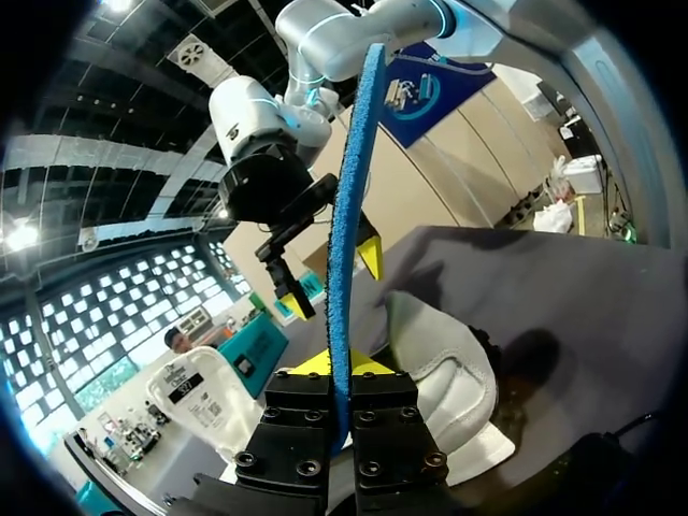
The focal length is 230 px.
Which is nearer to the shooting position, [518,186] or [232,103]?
[232,103]

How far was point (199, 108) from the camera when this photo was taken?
11.097 ft

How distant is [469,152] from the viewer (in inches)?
69.95

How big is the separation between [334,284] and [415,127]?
190.3 centimetres

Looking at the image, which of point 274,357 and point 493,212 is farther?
point 493,212

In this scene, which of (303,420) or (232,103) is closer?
(303,420)

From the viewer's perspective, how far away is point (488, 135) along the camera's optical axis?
1681 millimetres

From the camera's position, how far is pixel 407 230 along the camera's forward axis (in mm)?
2062

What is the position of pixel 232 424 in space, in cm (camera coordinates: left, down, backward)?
(8.4, 12.4, -12.7)

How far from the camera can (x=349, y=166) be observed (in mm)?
69

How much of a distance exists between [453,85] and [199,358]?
1954mm

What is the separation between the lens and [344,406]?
78mm

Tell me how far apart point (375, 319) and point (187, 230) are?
27.701 ft

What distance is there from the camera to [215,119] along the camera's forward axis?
23.6 cm

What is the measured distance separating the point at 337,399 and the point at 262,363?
1.879 ft

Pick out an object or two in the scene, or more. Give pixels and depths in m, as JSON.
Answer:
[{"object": "insole", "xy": [348, 215], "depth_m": 0.073}]

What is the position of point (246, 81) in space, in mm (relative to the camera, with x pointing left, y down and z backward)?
(146, -278, -240)

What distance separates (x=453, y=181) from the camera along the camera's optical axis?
6.102ft
